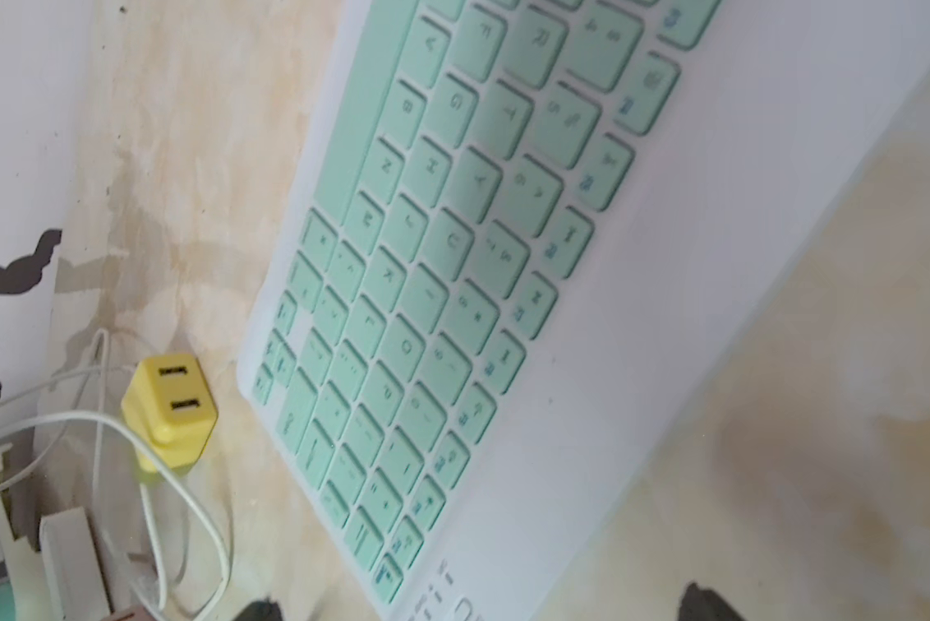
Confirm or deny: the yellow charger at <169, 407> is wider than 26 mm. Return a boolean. True
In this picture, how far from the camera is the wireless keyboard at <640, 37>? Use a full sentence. The camera's distance to the wireless keyboard at <640, 37> comes out to 122 mm.
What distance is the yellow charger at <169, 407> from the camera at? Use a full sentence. The camera sees the yellow charger at <169, 407> at a depth of 258 mm.
